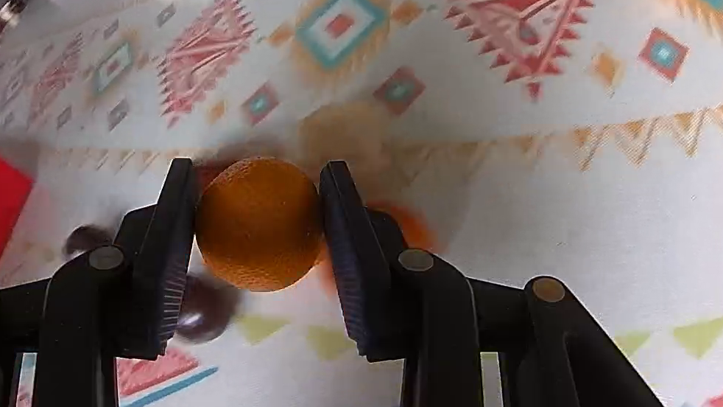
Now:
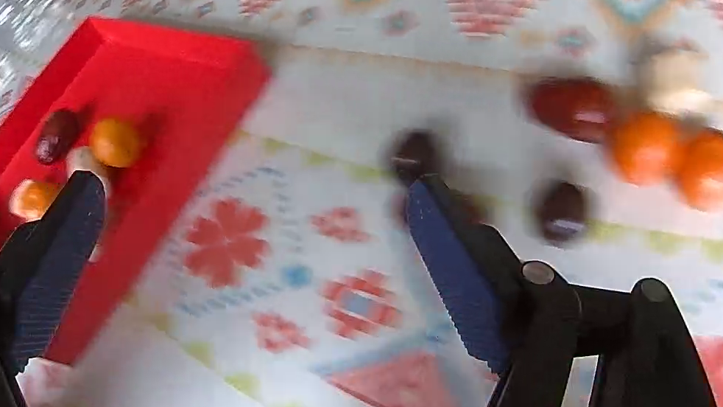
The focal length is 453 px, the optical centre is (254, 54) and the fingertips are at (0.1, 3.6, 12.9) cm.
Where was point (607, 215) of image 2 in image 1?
[260, 306]
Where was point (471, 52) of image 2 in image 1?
[163, 135]
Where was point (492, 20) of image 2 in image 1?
[187, 96]
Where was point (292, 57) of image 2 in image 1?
[46, 161]
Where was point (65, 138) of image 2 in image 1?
out of view
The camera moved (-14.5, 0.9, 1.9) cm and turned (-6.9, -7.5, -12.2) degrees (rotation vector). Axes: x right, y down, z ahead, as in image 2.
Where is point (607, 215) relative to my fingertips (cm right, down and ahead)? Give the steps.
In image 1: (260, 306)
Lens distortion: too large to triangulate
Estimated depth ≈ 13.9 cm
Right of the camera ≈ 14.9 cm
Down from the camera ≈ 6.8 cm
From the fingertips = (right, down, depth) - fingertips = (14.9, 6.8, 13.9) - (0.1, 3.6, 12.9) = (14.8, 3.2, 1.0) cm
If I closed now, would that point be between the fingertips? no
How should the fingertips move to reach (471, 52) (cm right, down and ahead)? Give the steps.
In image 1: (163, 135)
Lens distortion: too large to triangulate
Estimated depth ≈ 23.3 cm
Right of the camera ≈ 12.2 cm
Down from the camera ≈ -0.1 cm
From the fingertips = (right, down, depth) - fingertips = (12.2, -0.1, 23.3) - (0.1, 3.6, 12.9) = (12.1, -3.7, 10.4) cm
If I closed now, would that point be between the fingertips? no
